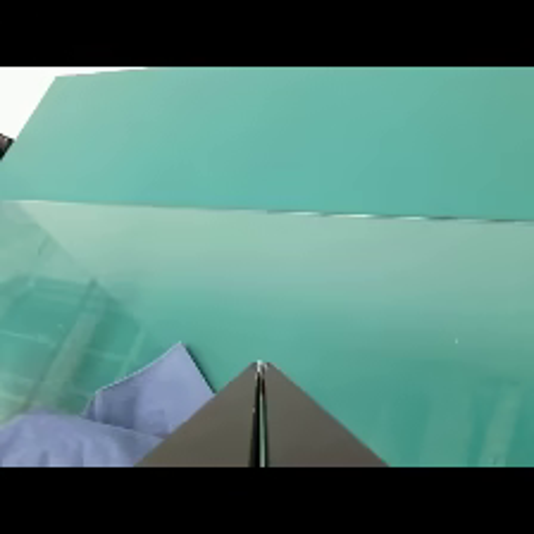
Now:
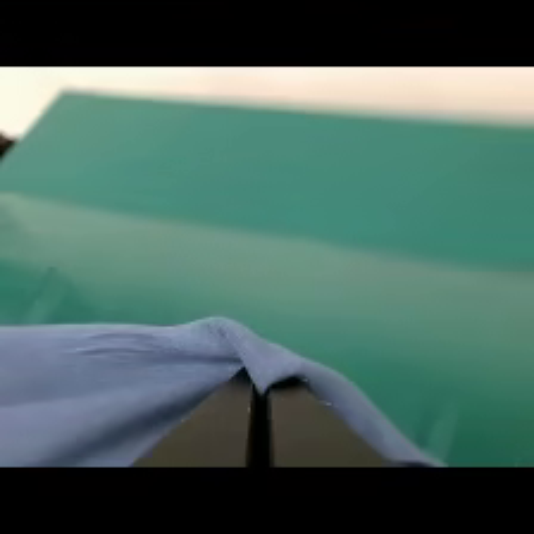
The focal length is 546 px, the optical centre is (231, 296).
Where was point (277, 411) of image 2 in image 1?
on the gripper
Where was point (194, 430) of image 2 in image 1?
on the gripper
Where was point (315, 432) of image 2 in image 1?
on the gripper
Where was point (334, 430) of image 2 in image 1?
on the gripper
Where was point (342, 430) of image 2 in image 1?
on the gripper
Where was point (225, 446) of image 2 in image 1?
on the gripper
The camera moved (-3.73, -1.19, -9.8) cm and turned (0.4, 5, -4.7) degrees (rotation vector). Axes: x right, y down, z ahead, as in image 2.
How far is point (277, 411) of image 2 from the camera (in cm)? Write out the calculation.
In image 1: it moves with the camera, so can't triangulate
Depth ~ 13.5 cm
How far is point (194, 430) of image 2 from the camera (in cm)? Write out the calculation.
In image 1: it moves with the camera, so can't triangulate
Depth ~ 11.9 cm
